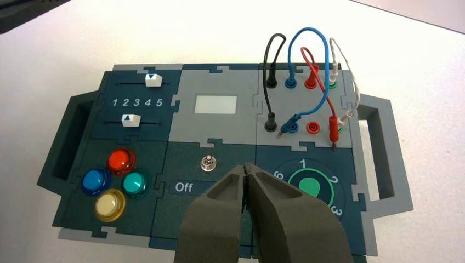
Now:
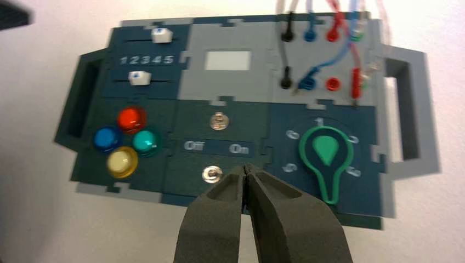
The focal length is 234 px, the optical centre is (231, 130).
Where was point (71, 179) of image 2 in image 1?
[53, 224]
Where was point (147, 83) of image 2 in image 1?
[138, 125]
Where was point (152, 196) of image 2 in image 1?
[139, 241]
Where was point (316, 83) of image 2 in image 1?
[298, 126]
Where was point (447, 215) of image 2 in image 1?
[424, 248]
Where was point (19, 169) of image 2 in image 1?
out of view
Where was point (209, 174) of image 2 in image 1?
hidden
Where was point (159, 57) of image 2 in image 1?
[149, 100]
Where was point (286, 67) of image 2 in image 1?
[270, 111]
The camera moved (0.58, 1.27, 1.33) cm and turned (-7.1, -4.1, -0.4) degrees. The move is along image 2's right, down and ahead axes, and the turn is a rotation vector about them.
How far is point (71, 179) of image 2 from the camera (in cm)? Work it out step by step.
Match in image 1: (53, 224)
Lens distortion: small
Corrected for the turn = (53, 224) rotated by (7.1, 4.1, 0.4) degrees = (84, 187)
Disparity in x = 84 − 71 = 13 px
Pixels from centre = 84 − 231 = -147 px
Depth = (focal length × move right − pixels from centre × move ahead) / disparity = (234 × 0.58 − (-147) × 1.33) / 13 = (135.72 − (-195.51)) / 13 = 331.23 / 13 = 25.5 cm
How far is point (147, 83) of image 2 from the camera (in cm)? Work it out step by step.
Match in image 1: (138, 125)
Lens distortion: small
Corrected for the turn = (138, 125) rotated by (7.1, 4.1, 0.4) degrees = (156, 96)
Disparity in y = 96 − 83 = 13 px
Pixels from centre = 96 − 130 = -34 px
Depth = (focal length × move down − pixels from centre × move ahead) / disparity = (234 × 1.27 − (-34) × 1.33) / 13 = (297.18 − (-45.22)) / 13 = 342.4 / 13 = 26.3 cm
